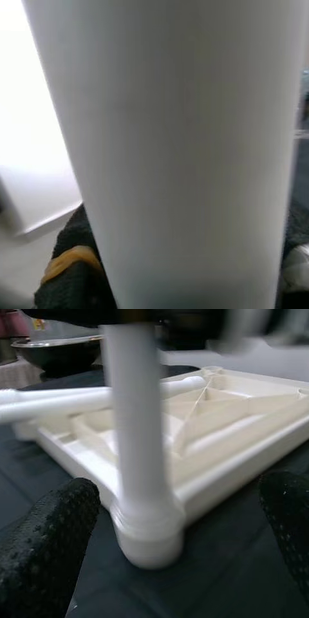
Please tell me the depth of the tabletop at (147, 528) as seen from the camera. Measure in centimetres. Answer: 16.2 cm.
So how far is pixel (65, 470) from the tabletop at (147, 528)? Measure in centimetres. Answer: 16.8 cm.
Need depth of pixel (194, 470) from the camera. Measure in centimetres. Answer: 22.1 cm.
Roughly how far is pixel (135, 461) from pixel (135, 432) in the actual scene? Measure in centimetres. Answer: 1.7 cm.
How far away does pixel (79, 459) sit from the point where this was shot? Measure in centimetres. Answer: 24.7 cm.
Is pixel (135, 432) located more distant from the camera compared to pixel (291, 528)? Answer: Yes.
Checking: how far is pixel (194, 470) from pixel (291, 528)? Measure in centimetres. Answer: 14.4 cm.
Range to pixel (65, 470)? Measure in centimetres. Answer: 29.6 cm.
